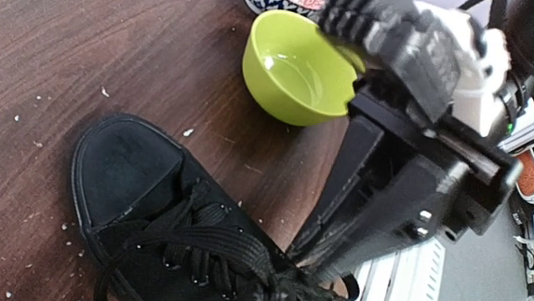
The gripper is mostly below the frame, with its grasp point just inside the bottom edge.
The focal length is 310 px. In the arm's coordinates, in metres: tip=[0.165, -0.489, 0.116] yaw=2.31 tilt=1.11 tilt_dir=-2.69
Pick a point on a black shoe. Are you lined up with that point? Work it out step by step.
Black shoe: at (180, 253)
Where the gripper would land if lowered vertically: (202, 300)
Gap right in the image: about -0.016 m
Gap up in the image: about 0.021 m
Image right, in the arm's axes = (cos(yaw), sin(yaw)) = (cos(2.31), sin(2.31)) = (-0.674, 0.739)
Image up, in the arm's axes = (-sin(yaw), cos(yaw)) = (-0.739, -0.674)
Move = gap right * image right + gap up * image up = -0.016 * (-0.674, 0.739) + 0.021 * (-0.739, -0.674) = (-0.005, -0.026) m
Target = tip + move = (0.165, -0.489) + (-0.005, -0.026) = (0.160, -0.515) m
Length of the move = sqrt((-0.005)^2 + (-0.026)^2) = 0.026 m
Lined up (within 0.02 m)? 0.026 >= 0.02, so no
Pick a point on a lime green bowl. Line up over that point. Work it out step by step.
Lime green bowl: at (296, 75)
Where the gripper would land if lowered vertically: (202, 300)
Gap right in the image: about 0.079 m
Gap up in the image: about 0.210 m
Image right, in the arm's axes = (cos(yaw), sin(yaw)) = (cos(2.31), sin(2.31)) = (-0.674, 0.739)
Image up, in the arm's axes = (-sin(yaw), cos(yaw)) = (-0.739, -0.674)
Move = gap right * image right + gap up * image up = 0.079 * (-0.674, 0.739) + 0.210 * (-0.739, -0.674) = (-0.208, -0.083) m
Target = tip + move = (0.165, -0.489) + (-0.208, -0.083) = (-0.043, -0.572) m
Length of the move = sqrt((-0.208)^2 + (-0.083)^2) = 0.224 m
Lined up before moving (within 0.02 m)? 0.224 >= 0.02, so no
